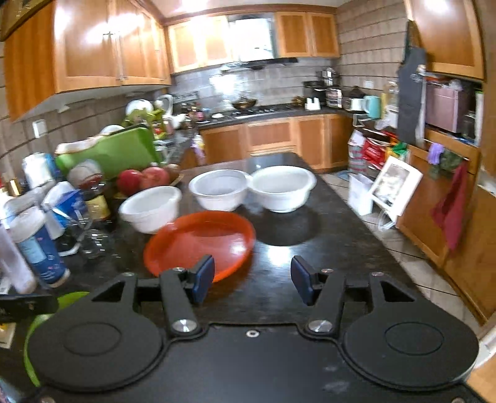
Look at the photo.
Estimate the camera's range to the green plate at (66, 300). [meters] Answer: 0.256 m or so.
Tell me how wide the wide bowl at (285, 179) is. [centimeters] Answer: About 11.4 cm.
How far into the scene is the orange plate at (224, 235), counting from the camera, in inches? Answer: About 16.0 in from the camera.
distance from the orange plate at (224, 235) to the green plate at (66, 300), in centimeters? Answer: My estimate is 30.9 cm.
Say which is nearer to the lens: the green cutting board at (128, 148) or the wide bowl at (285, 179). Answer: The closer one is the wide bowl.
